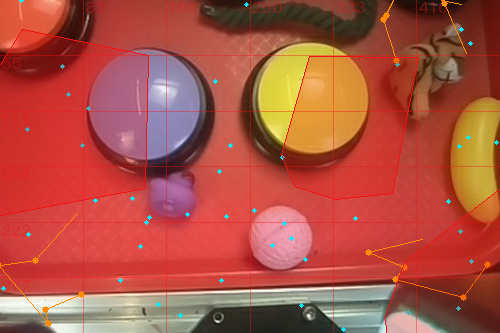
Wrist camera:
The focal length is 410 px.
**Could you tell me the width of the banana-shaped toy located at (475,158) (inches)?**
It measures about 1.2 inches.

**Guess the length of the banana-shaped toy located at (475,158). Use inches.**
3.4 inches.

